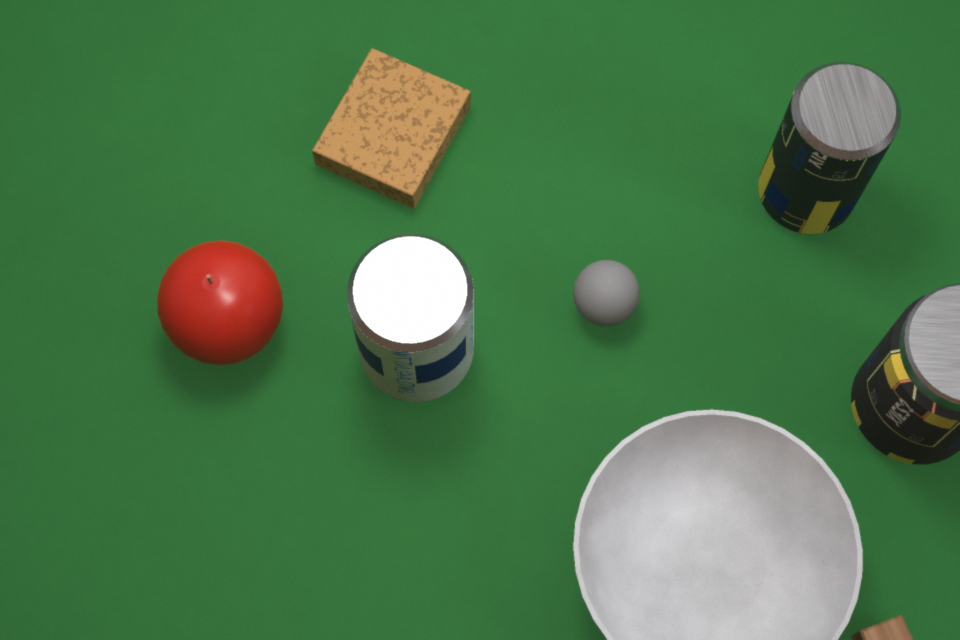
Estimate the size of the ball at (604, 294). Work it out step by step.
True size ≈ 4.2 cm
Opposite edges: (583, 316), (629, 269)
Apparent size = √((629 - 583)² + (316 - 269)²) = 66 px
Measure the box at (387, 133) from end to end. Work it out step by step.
True size ≈ 9.0 cm
Opposite edges: (360, 184), (423, 70)
Apparent size = √((423 - 360)² + (184 - 70)²) = 130 px
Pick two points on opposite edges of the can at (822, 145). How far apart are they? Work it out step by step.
True size ≈ 6.4 cm
Opposite edges: (780, 124), (874, 171)
Apparent size = √((874 - 780)² + (171 - 124)²) = 105 px
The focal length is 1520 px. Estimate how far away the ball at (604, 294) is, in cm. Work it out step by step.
Depth = focal length × true size / apparent size = 1520 × 4.2 / 66 = 96.7 cm
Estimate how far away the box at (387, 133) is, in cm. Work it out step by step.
Depth = focal length × true size / apparent size = 1520 × 9.0 / 130 = 105.2 cm
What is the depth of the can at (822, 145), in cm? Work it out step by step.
Depth = focal length × true size / apparent size = 1520 × 6.4 / 105 = 92.6 cm
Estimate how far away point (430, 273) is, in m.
0.89
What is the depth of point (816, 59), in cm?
106.0
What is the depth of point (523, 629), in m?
0.93
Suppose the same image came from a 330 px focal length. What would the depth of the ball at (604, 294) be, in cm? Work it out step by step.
Depth = focal length × true size / apparent size = 330 × 4.2 / 66 = 21.0 cm
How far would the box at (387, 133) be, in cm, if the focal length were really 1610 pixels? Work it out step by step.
Depth = focal length × true size / apparent size = 1610 × 9.0 / 130 = 111.5 cm
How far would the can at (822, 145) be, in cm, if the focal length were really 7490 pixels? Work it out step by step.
Depth = focal length × true size / apparent size = 7490 × 6.4 / 105 = 456.5 cm
